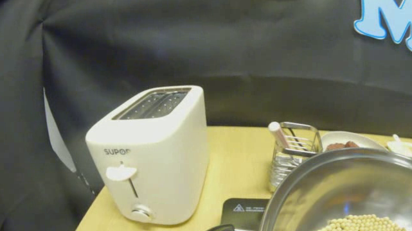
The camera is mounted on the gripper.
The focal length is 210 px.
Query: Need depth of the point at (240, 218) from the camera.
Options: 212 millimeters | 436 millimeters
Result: 212 millimeters
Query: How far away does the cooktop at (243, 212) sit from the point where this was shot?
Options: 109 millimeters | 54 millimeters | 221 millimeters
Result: 221 millimeters
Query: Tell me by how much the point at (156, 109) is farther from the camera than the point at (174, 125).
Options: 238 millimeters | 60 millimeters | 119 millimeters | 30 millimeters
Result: 60 millimeters
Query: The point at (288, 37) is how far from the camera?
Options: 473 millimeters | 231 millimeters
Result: 473 millimeters
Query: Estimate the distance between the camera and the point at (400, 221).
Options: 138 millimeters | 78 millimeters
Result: 138 millimeters
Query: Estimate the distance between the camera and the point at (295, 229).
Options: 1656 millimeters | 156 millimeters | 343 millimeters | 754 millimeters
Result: 156 millimeters
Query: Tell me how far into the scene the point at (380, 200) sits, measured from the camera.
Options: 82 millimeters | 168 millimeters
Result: 168 millimeters
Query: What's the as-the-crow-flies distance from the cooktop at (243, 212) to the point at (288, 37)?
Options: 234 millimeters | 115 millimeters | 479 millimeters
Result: 479 millimeters
